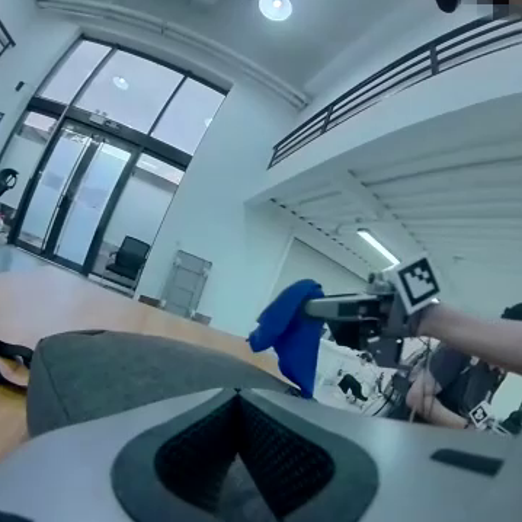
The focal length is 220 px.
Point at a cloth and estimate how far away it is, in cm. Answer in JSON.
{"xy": [288, 329], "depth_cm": 31.7}
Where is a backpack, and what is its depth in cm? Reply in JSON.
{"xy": [130, 368], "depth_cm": 18.2}
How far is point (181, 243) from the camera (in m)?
3.691
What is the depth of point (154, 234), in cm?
383.0
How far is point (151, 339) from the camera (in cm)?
25.1
